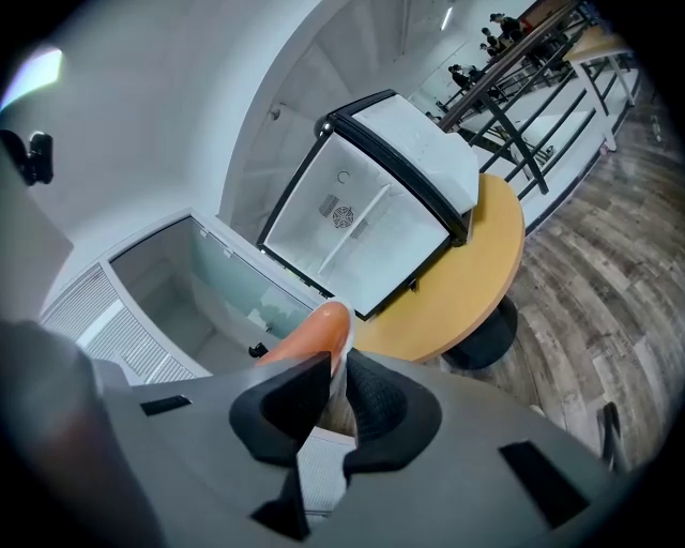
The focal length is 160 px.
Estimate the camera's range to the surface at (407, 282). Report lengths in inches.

approx. 19.3 in

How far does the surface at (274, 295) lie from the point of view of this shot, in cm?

approx. 158.1 cm

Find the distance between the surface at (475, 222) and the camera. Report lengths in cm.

approx. 39.1 cm

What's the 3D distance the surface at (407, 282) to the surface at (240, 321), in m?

approx. 2.365 m

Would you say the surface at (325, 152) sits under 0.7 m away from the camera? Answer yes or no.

yes

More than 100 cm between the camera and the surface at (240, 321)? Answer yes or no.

yes

